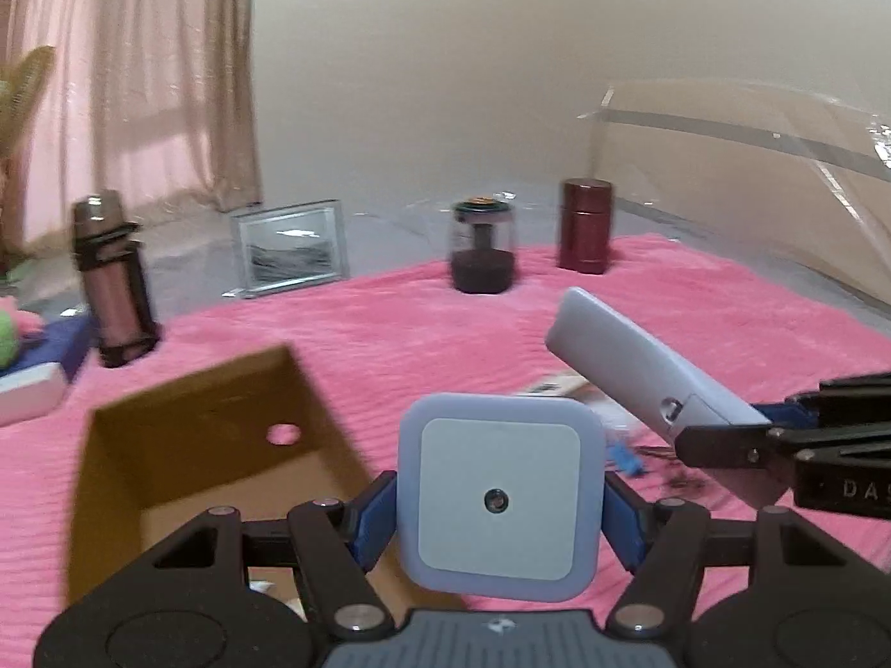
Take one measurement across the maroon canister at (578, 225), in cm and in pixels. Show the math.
Physical span: about 10.1 cm
Opposite edges: (560, 224), (610, 227)
Span in the image = sqrt((610 - 560)^2 + (227 - 224)^2) = 50 px
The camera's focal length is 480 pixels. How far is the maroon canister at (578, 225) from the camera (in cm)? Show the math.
Distance from the camera = focal length * physical span / span in the image = 480 * 10.1 / 50 = 97.0 cm
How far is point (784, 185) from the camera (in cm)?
108.5
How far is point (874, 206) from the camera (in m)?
0.863
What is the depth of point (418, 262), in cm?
98.3
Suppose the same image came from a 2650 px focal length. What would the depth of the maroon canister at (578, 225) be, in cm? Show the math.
Distance from the camera = focal length * physical span / span in the image = 2650 * 10.1 / 50 = 535.3 cm
